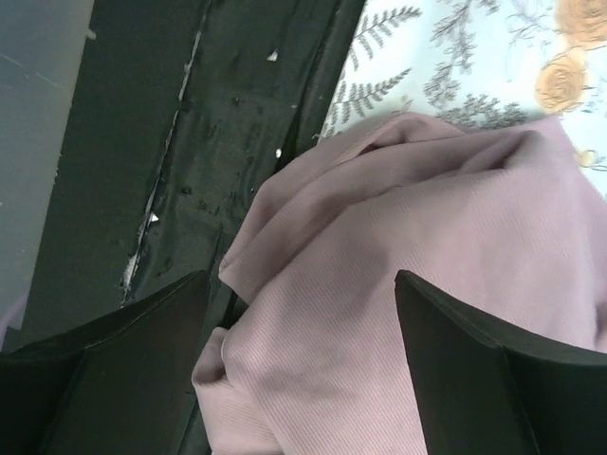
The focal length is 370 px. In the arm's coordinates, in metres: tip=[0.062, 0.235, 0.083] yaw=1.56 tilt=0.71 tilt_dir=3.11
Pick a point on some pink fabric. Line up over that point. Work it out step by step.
Pink fabric: pixel (491, 213)
Where the gripper would land: (300, 266)
Offset right in the picture ≈ 0.081 m
Offset up in the picture ≈ 0.025 m
Picture right, in the arm's axes = (cos(yaw), sin(yaw)) = (cos(1.56), sin(1.56)) = (0.011, 1.000)
Picture up, in the arm's axes = (-sin(yaw), cos(yaw)) = (-1.000, 0.011)
Move = offset right * picture right + offset up * picture up = 0.081 * (0.011, 1.000) + 0.025 * (-1.000, 0.011) = (-0.024, 0.081) m
Goal = tip + move = (0.062, 0.235) + (-0.024, 0.081) = (0.038, 0.316) m
Length of the move = sqrt((-0.024)^2 + 0.081^2) = 0.084 m
Lined up to begin with (within 0.02 m)? 0.084 >= 0.02, so no
